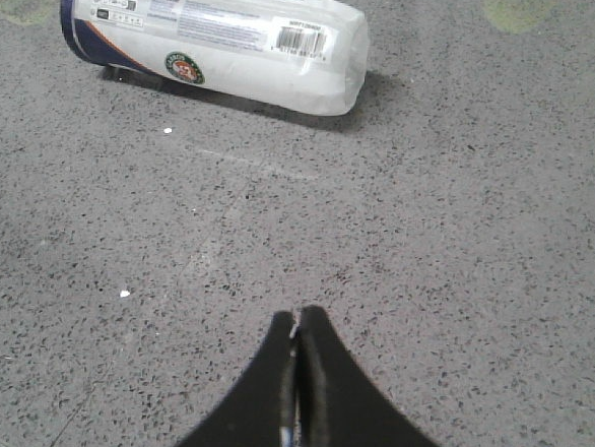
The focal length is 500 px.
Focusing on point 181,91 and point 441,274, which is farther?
point 181,91

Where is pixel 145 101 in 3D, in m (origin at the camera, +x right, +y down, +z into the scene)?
(-0.117, -0.094, 0.385)

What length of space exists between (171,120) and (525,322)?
26.9 cm

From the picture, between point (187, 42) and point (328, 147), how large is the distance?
118 millimetres

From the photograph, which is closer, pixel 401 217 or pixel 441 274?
pixel 441 274

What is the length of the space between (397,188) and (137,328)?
17.4cm

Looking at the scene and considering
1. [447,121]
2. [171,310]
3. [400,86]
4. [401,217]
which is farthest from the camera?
[400,86]

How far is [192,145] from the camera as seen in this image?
0.35 metres

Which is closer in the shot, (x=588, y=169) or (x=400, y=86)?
(x=588, y=169)

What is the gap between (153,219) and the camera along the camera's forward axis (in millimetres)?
311

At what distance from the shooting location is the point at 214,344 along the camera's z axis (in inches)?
10.16

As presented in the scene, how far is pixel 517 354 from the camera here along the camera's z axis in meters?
0.25

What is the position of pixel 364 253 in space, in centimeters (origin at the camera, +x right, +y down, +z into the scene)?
(3.8, 1.7, 28.8)

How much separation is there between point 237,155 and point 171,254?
0.285ft

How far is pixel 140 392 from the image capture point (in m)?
0.24

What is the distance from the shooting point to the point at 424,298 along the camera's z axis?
0.27 meters

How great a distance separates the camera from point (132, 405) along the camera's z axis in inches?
9.52

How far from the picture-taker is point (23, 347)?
263 millimetres

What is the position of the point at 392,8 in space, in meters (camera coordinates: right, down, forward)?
(0.086, -0.194, 0.450)

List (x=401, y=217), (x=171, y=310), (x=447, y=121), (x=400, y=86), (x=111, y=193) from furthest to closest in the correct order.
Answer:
(x=400, y=86)
(x=447, y=121)
(x=111, y=193)
(x=401, y=217)
(x=171, y=310)

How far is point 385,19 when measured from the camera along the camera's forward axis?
438 mm

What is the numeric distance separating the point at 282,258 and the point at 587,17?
1.143 feet

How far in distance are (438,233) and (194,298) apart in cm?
14.4
